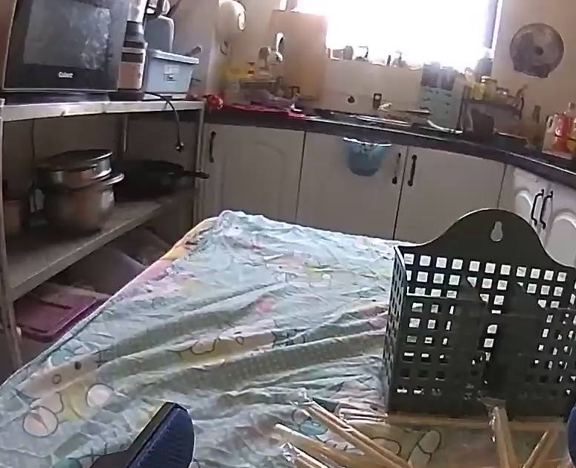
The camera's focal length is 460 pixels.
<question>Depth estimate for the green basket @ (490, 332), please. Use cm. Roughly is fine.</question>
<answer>32 centimetres</answer>
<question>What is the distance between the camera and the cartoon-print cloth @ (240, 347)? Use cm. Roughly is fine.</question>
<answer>42 centimetres</answer>
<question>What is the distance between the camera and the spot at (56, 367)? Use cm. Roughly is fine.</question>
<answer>35 centimetres</answer>
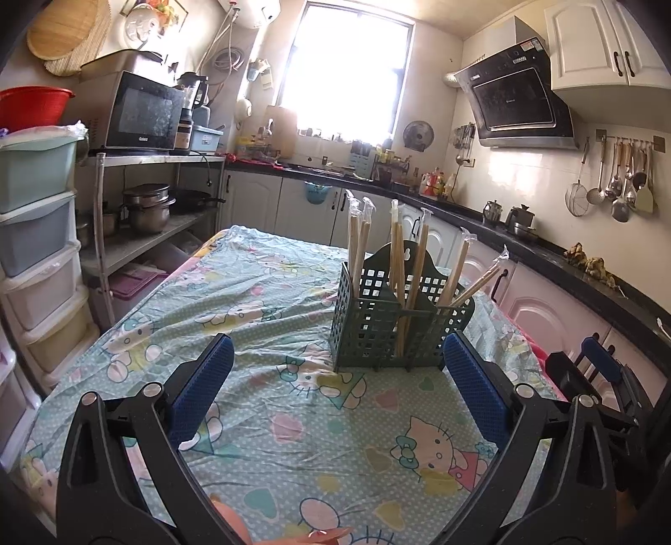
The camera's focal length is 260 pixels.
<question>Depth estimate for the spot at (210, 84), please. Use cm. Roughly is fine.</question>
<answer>142 centimetres</answer>
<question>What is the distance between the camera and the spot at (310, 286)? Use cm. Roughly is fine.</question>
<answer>51 centimetres</answer>
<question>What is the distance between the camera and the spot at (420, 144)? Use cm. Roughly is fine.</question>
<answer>210 centimetres</answer>
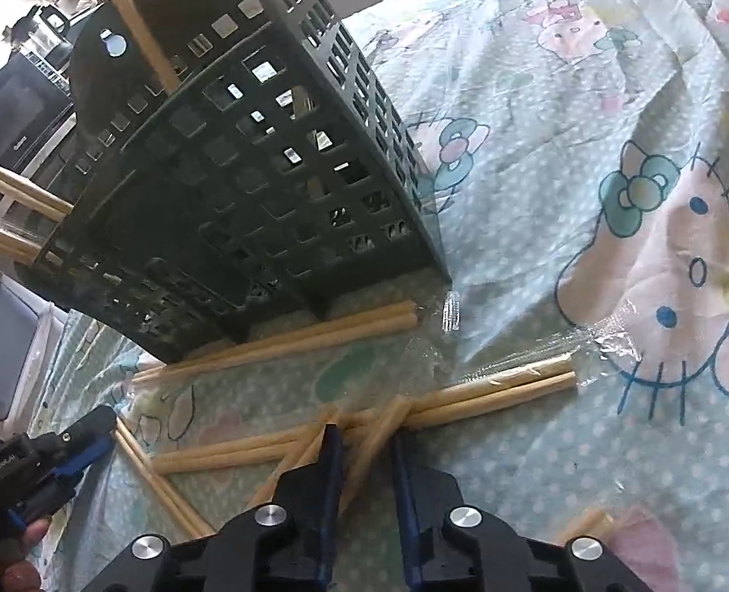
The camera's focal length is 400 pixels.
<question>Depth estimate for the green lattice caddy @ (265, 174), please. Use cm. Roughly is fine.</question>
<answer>12 centimetres</answer>
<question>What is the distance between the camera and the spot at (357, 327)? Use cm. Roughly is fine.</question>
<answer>15 centimetres</answer>
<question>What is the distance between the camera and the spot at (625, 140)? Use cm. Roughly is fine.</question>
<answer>13 centimetres</answer>
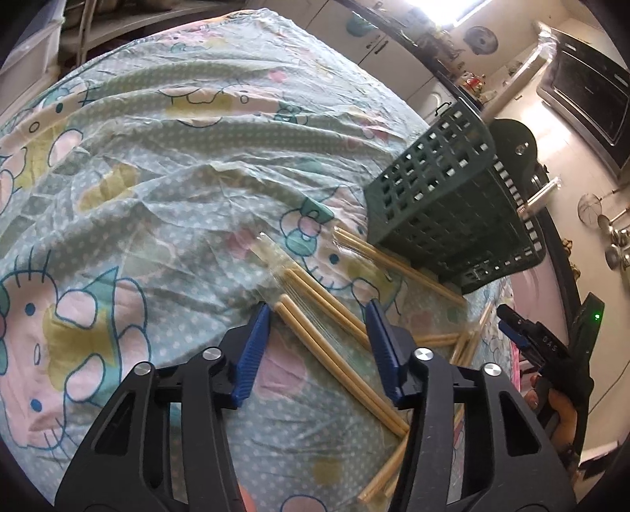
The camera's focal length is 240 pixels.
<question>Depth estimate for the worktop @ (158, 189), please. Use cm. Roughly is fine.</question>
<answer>11 centimetres</answer>
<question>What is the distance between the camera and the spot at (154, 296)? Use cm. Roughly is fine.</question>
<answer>9 centimetres</answer>
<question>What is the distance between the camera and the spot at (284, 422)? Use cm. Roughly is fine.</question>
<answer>10 centimetres</answer>
